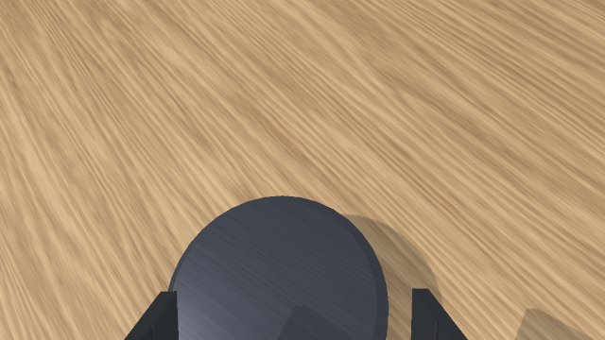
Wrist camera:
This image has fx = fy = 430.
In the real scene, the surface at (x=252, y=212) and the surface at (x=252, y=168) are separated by 53 mm, point to point.
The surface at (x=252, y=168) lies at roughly 223 mm from the camera.
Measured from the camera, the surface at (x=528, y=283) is 178 mm away.
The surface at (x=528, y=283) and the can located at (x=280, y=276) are 103 mm apart.
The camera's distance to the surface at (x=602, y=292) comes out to 172 mm.
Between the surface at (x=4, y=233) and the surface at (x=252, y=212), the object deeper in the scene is the surface at (x=4, y=233).
